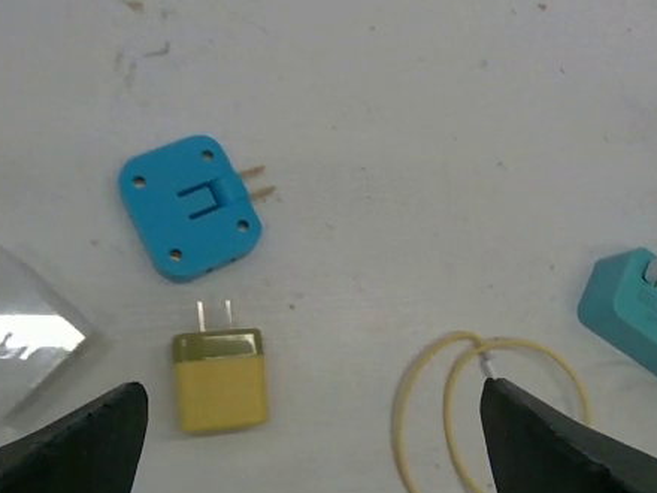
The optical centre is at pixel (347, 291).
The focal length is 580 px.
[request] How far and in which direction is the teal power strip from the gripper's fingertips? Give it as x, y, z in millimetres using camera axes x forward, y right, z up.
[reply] (180, 179, 8)
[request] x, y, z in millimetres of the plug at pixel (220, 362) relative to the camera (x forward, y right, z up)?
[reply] (260, -57, -31)
